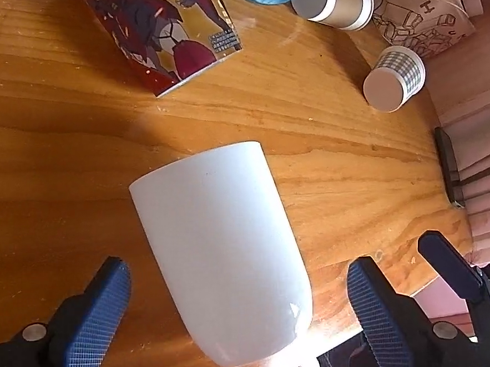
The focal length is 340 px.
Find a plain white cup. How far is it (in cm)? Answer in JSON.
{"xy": [221, 251], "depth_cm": 12.6}
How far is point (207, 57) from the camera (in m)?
0.155
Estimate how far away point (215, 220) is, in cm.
12.7
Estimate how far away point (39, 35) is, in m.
0.154
